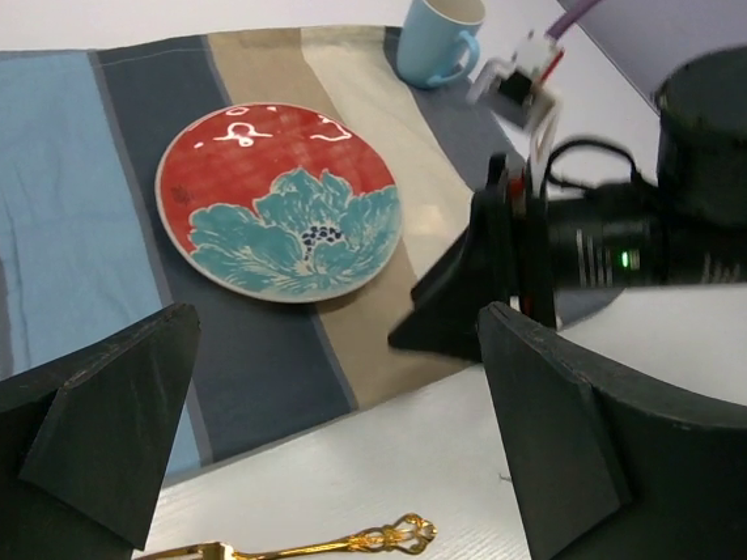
So is the placemat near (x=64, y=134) left of the fingers, or right of them? Left, as far as I can tell.
What is the forward (approach-axis) distance from the jaw tips to the placemat in meters? Around 0.271 meters to go.
